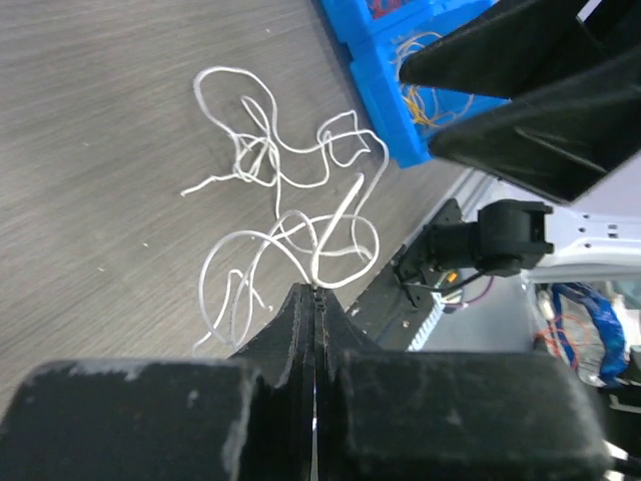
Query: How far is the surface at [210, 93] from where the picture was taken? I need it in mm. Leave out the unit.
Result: 338
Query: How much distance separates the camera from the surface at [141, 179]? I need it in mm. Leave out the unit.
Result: 289
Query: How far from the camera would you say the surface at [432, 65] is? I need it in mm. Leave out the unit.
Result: 205
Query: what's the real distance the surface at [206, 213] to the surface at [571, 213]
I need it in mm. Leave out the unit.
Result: 404
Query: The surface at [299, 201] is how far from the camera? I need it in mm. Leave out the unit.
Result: 397
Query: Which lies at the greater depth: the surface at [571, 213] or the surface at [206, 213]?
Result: surface at [571, 213]
